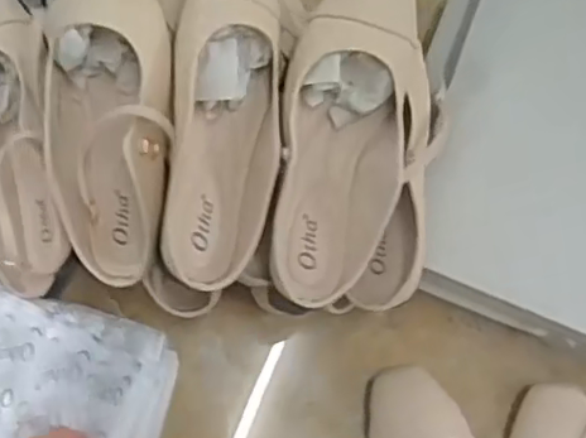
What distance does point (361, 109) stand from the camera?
0.509 metres

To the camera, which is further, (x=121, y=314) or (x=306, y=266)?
(x=121, y=314)

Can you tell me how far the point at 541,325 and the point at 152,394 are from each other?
29.8 centimetres

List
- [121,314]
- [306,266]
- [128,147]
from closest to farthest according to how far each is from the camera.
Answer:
[128,147]
[306,266]
[121,314]

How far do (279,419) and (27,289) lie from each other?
0.754 feet

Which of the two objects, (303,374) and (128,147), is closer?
(128,147)

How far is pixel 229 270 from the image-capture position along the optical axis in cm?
49.0

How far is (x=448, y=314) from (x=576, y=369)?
108mm

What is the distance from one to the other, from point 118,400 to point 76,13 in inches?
11.12

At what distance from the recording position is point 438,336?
2.084 feet

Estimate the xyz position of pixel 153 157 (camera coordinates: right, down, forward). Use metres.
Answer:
(-0.088, -0.039, 0.464)

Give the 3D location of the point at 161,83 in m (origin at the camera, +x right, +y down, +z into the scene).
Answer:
(-0.088, -0.089, 0.488)

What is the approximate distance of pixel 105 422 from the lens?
0.550 metres

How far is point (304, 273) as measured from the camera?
1.682 feet

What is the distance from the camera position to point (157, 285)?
21.08 inches

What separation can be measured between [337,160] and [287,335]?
17.1 centimetres

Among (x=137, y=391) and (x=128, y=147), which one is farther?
(x=137, y=391)

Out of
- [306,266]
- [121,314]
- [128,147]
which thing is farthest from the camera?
[121,314]

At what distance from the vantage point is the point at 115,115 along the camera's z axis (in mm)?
485

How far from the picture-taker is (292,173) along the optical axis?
514 mm

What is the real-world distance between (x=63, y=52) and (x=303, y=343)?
302 mm

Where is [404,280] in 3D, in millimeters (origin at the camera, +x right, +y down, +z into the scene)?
(76, 44, 531)

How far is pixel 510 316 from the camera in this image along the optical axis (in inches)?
23.75
